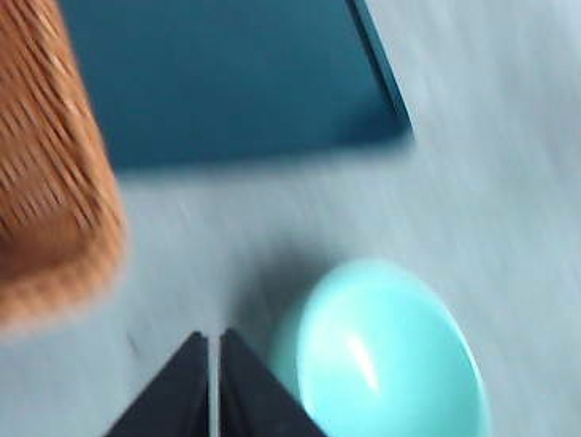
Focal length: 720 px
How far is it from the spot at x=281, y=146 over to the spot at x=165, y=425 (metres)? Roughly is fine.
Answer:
0.37 m.
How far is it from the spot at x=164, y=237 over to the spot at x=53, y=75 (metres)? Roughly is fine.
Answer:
0.11 m.
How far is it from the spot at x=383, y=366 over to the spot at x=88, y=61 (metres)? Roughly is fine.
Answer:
0.24 m.
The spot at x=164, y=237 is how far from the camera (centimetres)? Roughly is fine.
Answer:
37 cm.
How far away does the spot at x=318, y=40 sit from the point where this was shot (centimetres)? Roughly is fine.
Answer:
51 cm.
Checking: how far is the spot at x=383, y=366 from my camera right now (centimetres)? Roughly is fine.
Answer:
42 cm.
